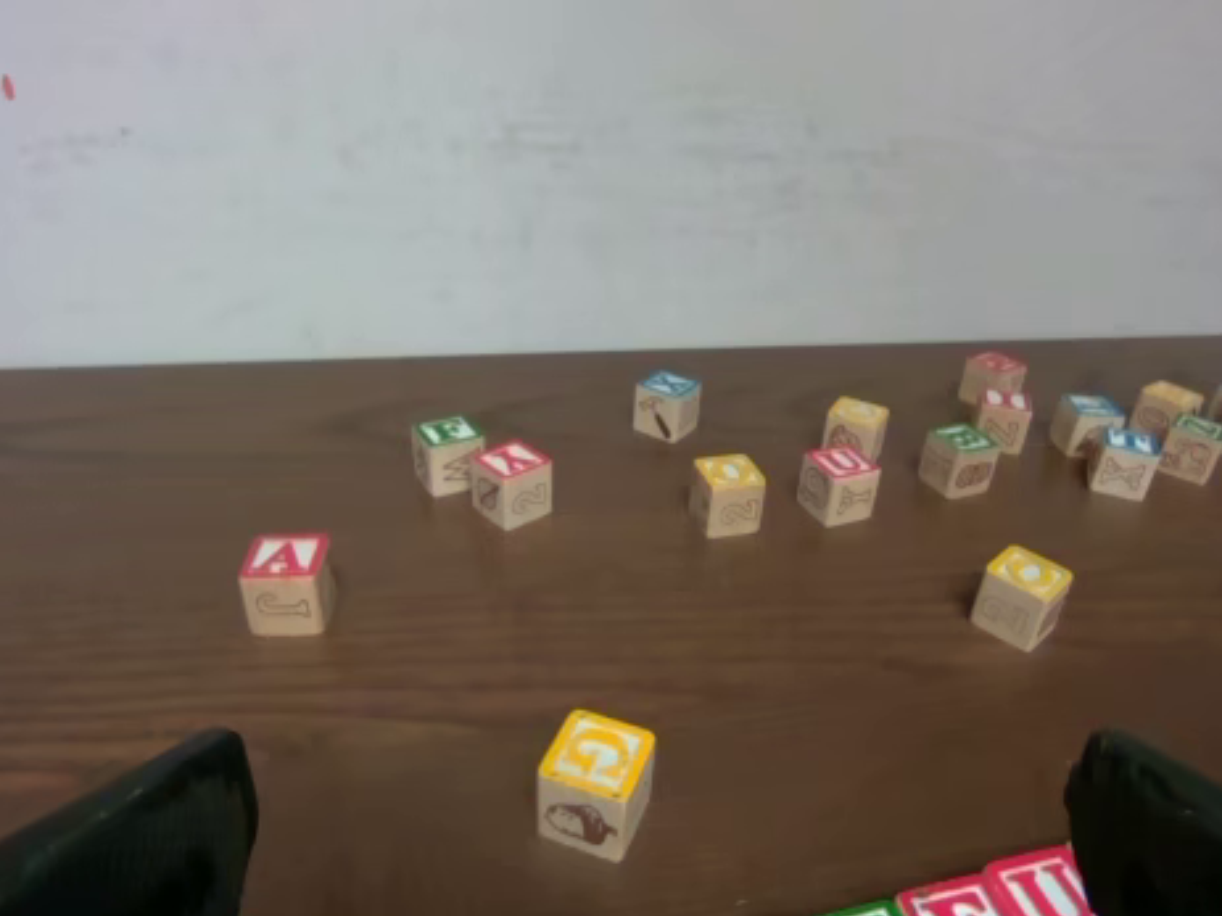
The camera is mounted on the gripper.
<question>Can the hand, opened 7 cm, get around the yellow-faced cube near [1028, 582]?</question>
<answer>yes</answer>
